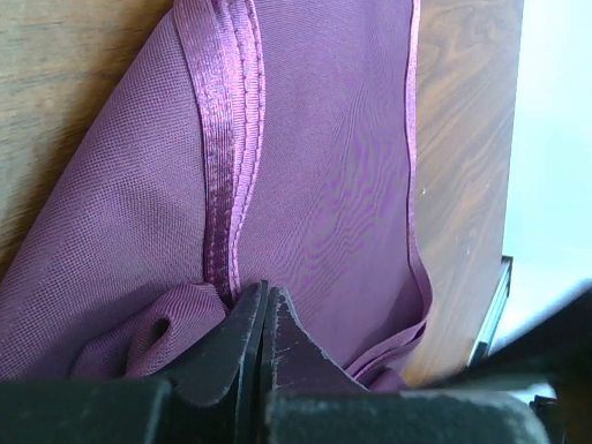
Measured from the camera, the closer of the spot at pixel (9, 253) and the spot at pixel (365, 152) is the spot at pixel (9, 253).
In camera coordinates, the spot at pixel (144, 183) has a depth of 0.10 m.
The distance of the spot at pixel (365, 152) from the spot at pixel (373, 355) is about 0.12 m.
